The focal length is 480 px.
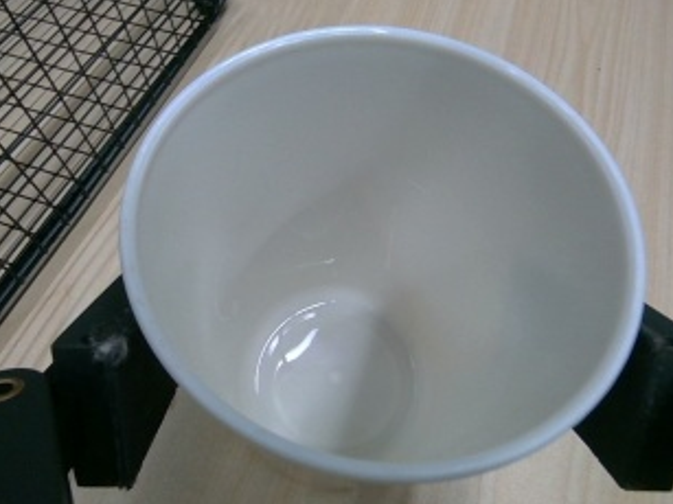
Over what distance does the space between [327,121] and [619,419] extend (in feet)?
0.212

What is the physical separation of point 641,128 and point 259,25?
7.34 inches

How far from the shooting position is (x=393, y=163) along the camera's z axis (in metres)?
0.090

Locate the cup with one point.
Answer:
[384, 259]

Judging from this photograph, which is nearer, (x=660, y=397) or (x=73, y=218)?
(x=660, y=397)

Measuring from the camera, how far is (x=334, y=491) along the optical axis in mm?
132

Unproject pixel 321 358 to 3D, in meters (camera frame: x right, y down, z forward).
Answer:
(-0.005, 0.030, 0.134)

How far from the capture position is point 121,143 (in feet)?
0.629

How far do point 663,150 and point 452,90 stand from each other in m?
0.187

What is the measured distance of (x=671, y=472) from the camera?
7.1 cm

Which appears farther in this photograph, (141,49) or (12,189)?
(141,49)

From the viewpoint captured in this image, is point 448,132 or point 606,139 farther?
point 606,139

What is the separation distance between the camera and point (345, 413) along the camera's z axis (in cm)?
12.5

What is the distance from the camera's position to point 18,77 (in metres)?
0.211

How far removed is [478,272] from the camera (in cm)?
9.1

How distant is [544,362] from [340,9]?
0.763ft

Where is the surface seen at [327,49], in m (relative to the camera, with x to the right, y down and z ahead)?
(-0.001, -0.030, 0.070)

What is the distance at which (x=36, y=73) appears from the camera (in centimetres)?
21.2
